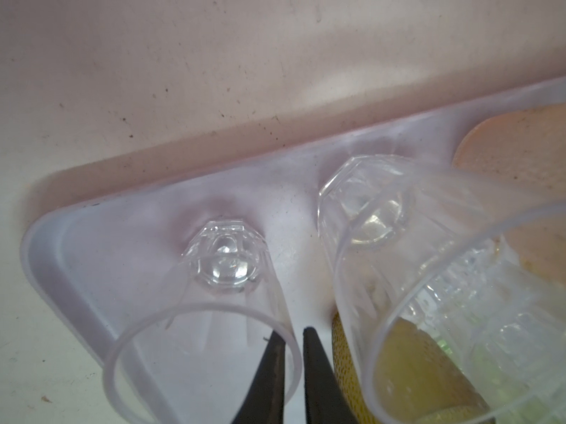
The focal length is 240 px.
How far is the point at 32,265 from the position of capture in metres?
0.125

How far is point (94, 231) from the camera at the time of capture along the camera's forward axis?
0.422 feet

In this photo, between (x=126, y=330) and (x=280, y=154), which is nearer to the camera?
(x=280, y=154)

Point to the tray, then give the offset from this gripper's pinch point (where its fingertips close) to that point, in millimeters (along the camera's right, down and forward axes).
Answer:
(99, 234), offset (-100, -39, 35)

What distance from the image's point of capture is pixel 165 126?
114mm

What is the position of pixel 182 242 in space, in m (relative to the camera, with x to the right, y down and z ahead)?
(-0.057, 0.016, 0.139)

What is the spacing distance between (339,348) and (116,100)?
177 mm

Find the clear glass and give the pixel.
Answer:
(224,264)

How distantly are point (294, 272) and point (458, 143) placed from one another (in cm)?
12.3

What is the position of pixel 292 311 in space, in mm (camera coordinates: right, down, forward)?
(7, 67, 173)

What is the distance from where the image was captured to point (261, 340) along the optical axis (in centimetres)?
16.1

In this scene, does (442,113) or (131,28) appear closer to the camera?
(131,28)

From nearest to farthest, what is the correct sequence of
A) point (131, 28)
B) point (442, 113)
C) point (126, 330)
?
point (131, 28), point (442, 113), point (126, 330)

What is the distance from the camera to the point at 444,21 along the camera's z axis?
11.0 centimetres

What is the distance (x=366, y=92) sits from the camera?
0.118 m

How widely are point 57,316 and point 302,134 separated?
0.169 meters

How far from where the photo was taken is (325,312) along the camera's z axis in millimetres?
178

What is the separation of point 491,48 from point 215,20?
136 mm

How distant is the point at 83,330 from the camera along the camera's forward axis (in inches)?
5.91
